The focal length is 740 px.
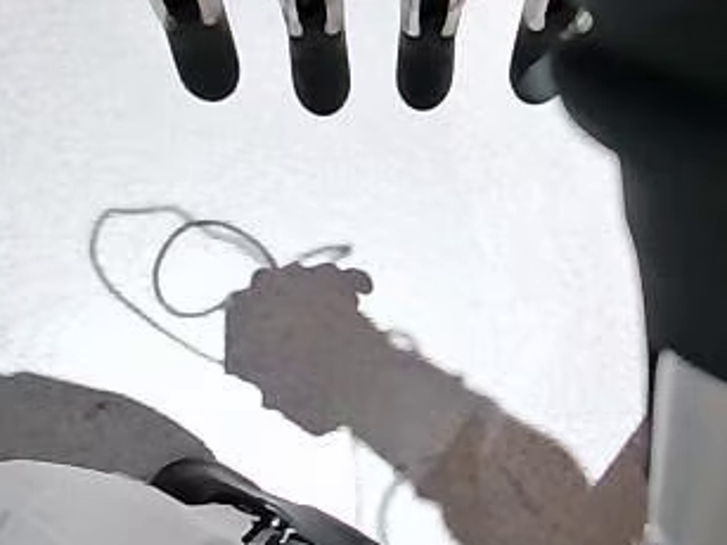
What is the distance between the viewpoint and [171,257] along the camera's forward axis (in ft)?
1.767

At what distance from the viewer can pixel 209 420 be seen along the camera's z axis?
520 mm

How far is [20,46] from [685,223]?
22.99 inches

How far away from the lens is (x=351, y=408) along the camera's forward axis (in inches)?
21.23

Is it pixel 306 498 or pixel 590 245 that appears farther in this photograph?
pixel 590 245

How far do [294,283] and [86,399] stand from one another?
0.169 m

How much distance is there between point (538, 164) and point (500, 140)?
36 millimetres

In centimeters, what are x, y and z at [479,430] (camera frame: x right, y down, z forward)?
(8.6, 11.8, 55.1)

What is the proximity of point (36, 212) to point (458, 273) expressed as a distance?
314mm

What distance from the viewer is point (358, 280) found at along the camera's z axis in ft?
1.835

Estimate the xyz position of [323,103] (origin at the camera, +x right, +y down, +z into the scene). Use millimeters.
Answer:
(-11, -44, 193)

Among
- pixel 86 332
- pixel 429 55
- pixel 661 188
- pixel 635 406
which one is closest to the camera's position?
pixel 661 188

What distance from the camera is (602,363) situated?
1.890 ft

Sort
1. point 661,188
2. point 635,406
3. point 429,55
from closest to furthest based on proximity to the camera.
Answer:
1. point 661,188
2. point 429,55
3. point 635,406

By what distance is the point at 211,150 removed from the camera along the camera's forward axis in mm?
561

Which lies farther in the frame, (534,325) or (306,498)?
(534,325)

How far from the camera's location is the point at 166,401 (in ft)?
1.699

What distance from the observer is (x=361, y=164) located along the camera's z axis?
578 mm

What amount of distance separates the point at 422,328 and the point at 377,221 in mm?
89

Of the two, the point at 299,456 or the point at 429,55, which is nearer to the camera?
the point at 429,55

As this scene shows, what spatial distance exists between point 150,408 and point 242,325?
8.8 centimetres

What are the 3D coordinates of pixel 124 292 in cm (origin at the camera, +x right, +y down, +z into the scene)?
(-17.3, 1.5, 52.8)

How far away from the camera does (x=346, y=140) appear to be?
0.580 meters
